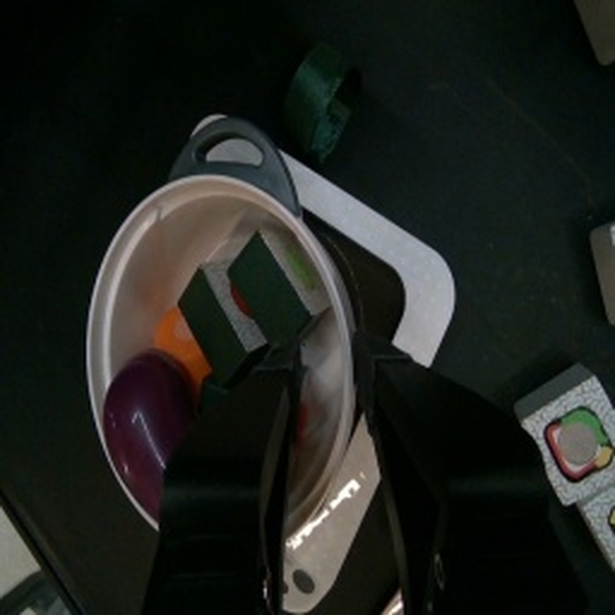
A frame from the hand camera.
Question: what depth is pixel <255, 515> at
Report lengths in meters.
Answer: 0.071 meters

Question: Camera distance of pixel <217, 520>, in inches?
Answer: 2.8 inches

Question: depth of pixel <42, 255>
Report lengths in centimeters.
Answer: 29.1 centimeters

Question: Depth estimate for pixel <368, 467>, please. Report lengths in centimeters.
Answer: 19.8 centimeters

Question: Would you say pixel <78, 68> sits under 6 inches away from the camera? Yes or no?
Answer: no

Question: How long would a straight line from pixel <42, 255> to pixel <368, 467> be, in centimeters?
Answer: 27.3 centimeters

